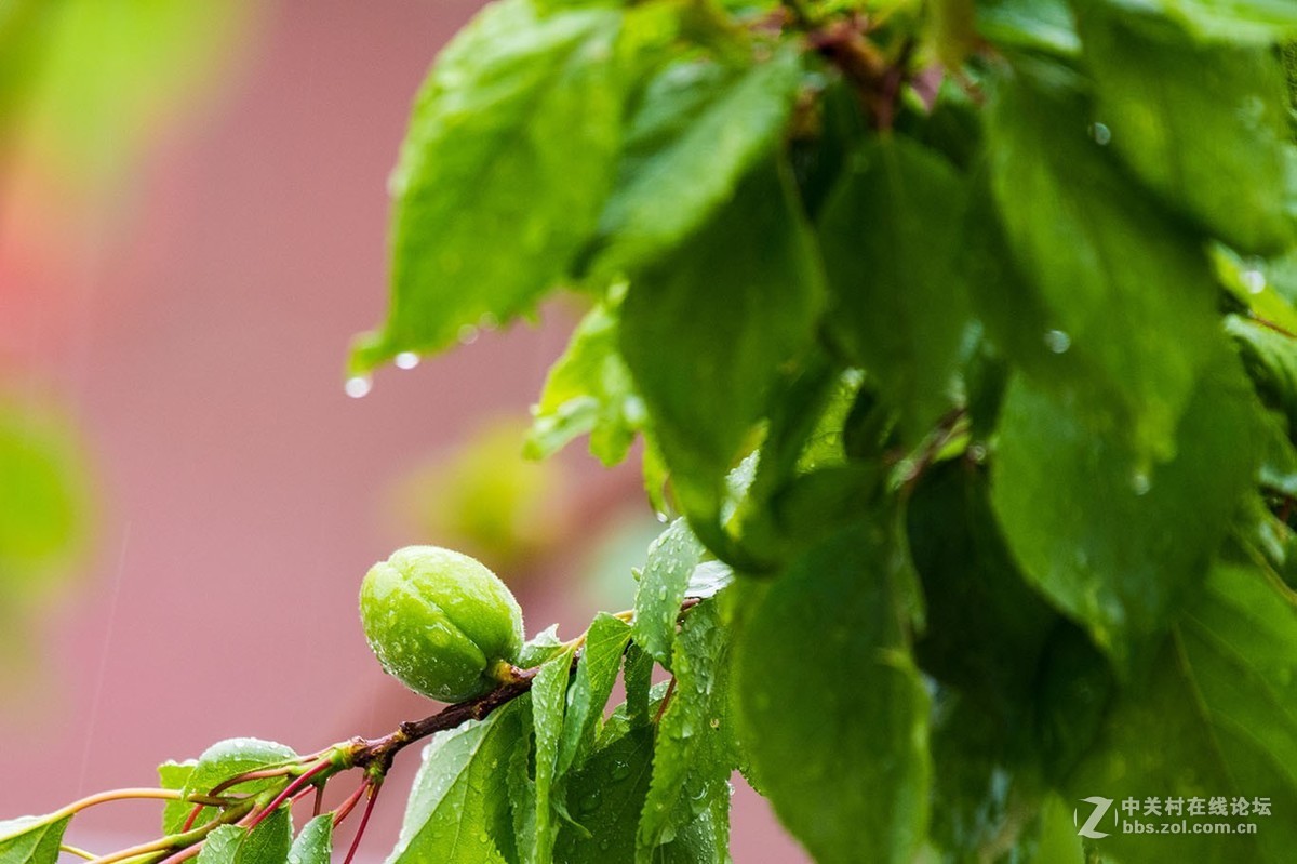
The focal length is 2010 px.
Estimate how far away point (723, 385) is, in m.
0.340
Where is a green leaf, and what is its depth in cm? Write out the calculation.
Location: (1096, 267)
Edge pixels: (1016, 78), (1172, 452)
Apparent size = √((1172 - 1016)² + (452 - 78)²) = 405 px
Physical size ≈ 6.8 cm
Distance from the camera = focal length × physical size / apparent size = 2010 × 6.8 / 405 = 33.7 cm
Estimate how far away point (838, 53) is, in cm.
36.0
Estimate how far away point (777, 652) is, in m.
0.366
